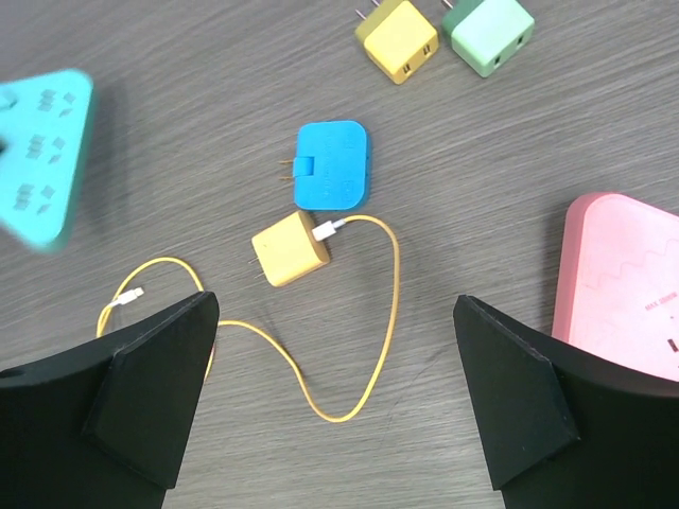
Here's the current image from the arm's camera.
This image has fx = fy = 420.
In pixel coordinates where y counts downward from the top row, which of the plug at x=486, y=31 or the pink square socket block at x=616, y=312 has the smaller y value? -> the plug
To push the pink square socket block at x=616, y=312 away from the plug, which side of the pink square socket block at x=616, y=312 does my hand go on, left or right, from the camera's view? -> left
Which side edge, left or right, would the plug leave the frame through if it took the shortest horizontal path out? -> right
